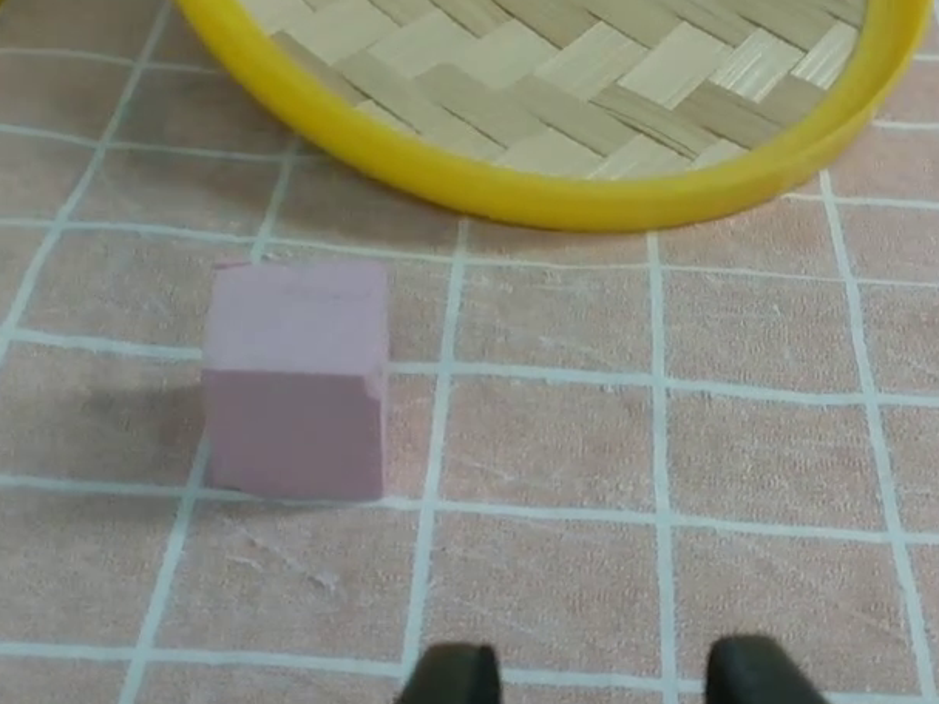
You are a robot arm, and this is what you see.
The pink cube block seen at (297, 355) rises 3.5cm from the tabletop.
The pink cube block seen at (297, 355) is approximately 3.4cm in width.
